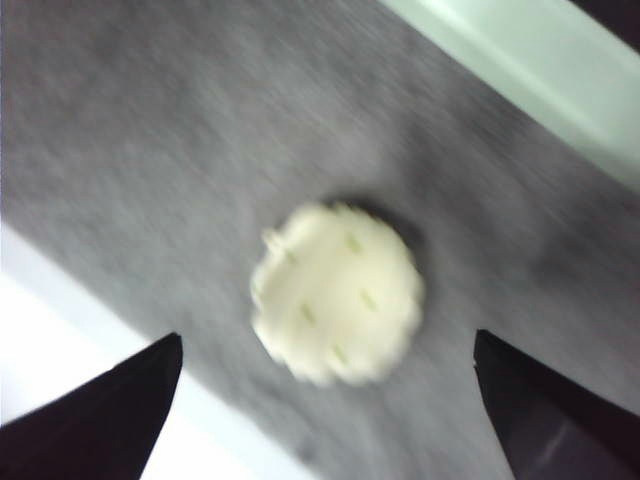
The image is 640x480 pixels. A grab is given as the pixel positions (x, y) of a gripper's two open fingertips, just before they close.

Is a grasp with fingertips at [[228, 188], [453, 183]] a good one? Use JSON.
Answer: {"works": false, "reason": "slips"}

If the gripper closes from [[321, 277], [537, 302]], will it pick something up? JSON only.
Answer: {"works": false, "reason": "finger_hits_object"}

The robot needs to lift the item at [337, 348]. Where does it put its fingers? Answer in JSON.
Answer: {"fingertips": [[248, 229], [436, 344]]}

